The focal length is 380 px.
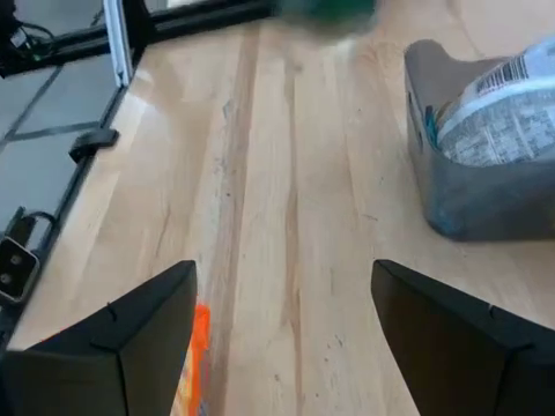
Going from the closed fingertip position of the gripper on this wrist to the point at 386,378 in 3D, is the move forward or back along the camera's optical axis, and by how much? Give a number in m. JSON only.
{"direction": "forward", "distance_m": 0.111}

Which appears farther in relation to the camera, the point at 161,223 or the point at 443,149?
the point at 161,223

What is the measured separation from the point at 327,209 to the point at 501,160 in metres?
0.122

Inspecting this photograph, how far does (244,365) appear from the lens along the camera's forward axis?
238 mm

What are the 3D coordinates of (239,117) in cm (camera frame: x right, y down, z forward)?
(-4.2, -10.0, 40.9)

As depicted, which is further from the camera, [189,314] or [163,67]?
[163,67]

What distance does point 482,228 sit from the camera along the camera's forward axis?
0.254m

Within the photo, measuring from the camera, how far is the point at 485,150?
244 millimetres

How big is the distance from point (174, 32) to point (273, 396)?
0.539 meters

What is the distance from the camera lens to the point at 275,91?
426mm

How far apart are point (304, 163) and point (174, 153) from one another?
0.144 m

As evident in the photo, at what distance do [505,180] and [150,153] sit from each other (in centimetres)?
32.5

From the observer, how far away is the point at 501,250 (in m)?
0.258

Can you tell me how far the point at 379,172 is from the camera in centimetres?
32.0

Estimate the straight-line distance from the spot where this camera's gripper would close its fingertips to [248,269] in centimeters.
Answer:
17.8

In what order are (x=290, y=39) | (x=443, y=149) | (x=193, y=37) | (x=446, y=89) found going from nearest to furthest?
(x=443, y=149) < (x=446, y=89) < (x=290, y=39) < (x=193, y=37)

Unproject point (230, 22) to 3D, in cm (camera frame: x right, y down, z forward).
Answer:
(-7.1, -27.7, 55.4)

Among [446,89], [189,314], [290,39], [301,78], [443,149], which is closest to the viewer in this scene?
[189,314]

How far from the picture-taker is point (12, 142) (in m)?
2.029

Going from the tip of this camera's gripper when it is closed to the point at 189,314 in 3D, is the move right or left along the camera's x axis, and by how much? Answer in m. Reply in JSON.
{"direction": "left", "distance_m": 0.024}

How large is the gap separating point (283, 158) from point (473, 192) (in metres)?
0.169

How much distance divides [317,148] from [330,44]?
187 millimetres

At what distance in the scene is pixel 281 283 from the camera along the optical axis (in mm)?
271

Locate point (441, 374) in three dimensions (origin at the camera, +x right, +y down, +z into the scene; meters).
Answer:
(0.033, 0.033, 0.077)

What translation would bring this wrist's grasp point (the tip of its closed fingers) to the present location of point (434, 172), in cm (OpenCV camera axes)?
(9.3, -4.1, 12.6)

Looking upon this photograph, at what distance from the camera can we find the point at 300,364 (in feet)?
0.765

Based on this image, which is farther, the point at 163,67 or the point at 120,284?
the point at 163,67
